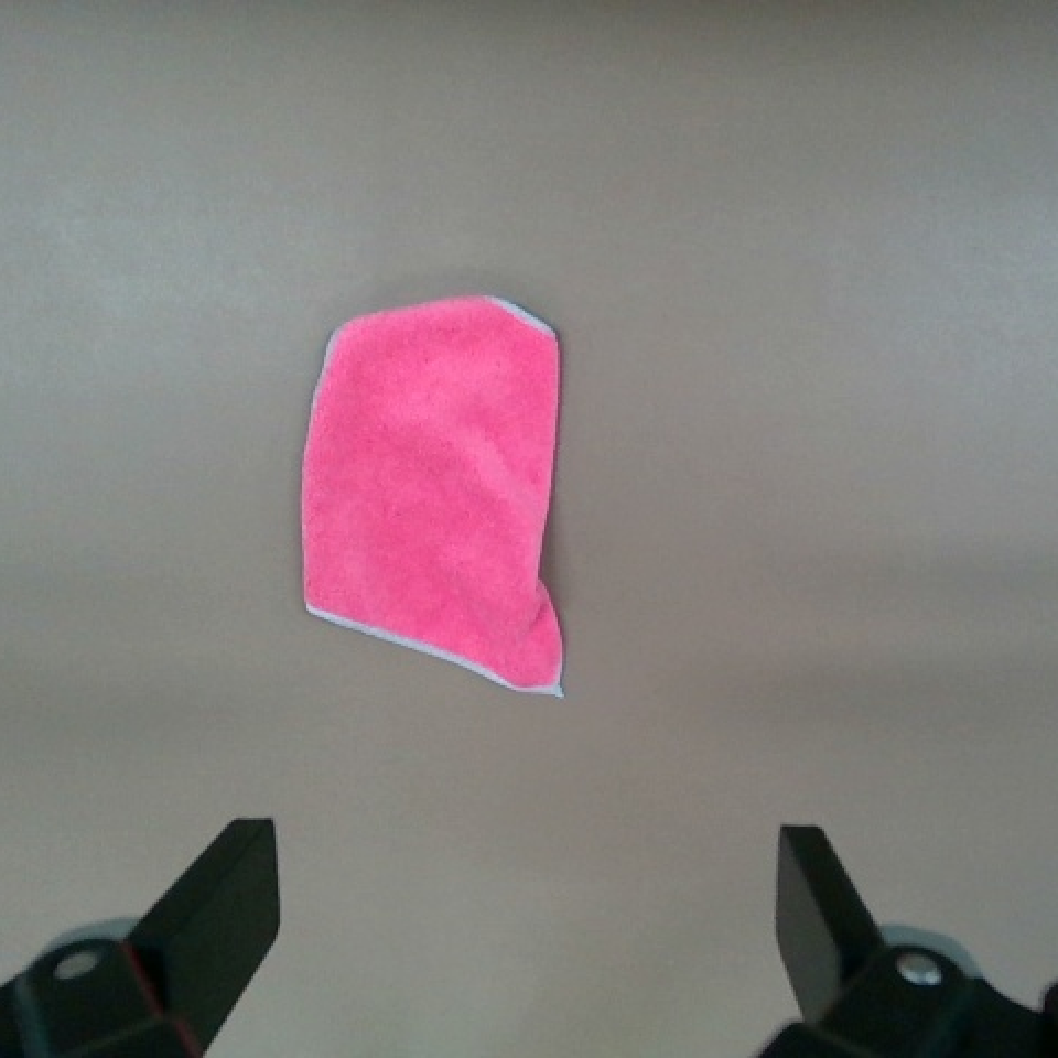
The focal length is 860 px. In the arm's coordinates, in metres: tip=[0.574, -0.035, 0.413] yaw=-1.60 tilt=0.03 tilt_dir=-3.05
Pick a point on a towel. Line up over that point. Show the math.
Towel: pixel (433, 435)
Going straight down, the gripper lands at: (567, 529)
Gap right in the picture ≈ -0.086 m
Gap up in the picture ≈ 0.064 m
Picture right, in the arm's axes = (cos(yaw), sin(yaw)) = (cos(-1.60), sin(-1.60)) = (-0.029, -1.000)
Picture up, in the arm's axes = (-sin(yaw), cos(yaw)) = (1.000, -0.029)
Move = gap right × picture right + gap up × picture up = -0.086 × (-0.029, -1.000) + 0.064 × (1.000, -0.029) = (0.066, 0.084) m
Goal = tip + move = (0.574, -0.035) + (0.066, 0.084) = (0.640, 0.049) m
Length of the move = √(0.066² + 0.084²) = 0.107 m
Lined up already (within 0.02 m)? 0.107 ≥ 0.02, so no
